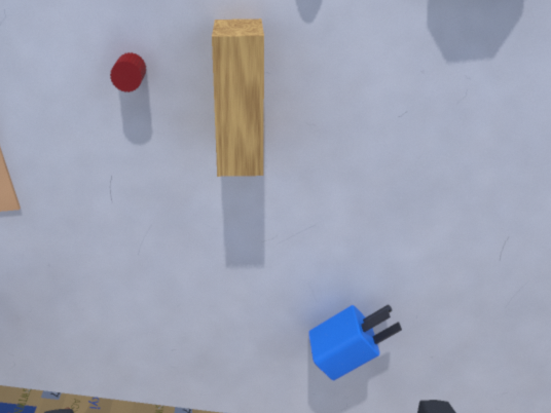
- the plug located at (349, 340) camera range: 0.345 m
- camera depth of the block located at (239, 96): 0.261 m
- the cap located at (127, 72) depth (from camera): 0.272 m
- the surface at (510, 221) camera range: 0.344 m
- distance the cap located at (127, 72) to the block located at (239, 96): 0.057 m
